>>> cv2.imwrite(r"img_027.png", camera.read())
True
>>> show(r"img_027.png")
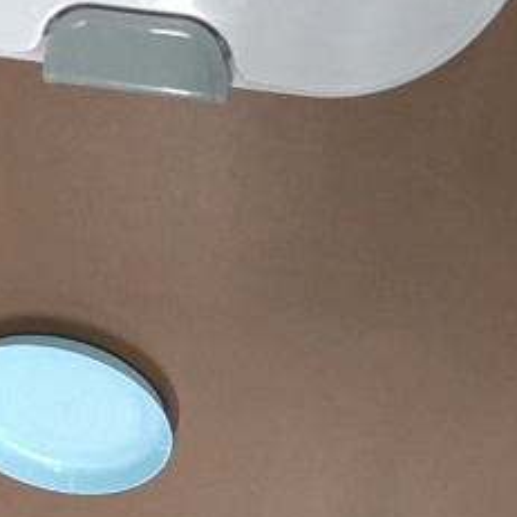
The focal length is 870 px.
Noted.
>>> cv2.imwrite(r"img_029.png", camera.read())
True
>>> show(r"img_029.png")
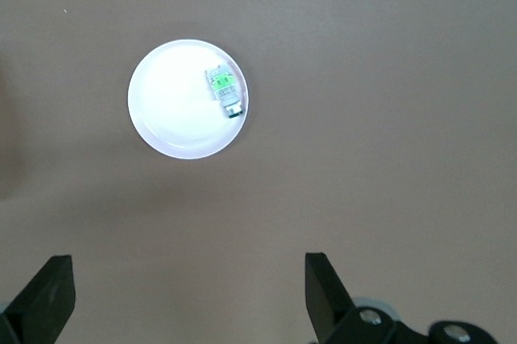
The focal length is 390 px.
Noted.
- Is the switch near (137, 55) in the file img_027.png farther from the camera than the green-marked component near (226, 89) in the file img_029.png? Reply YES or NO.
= NO.
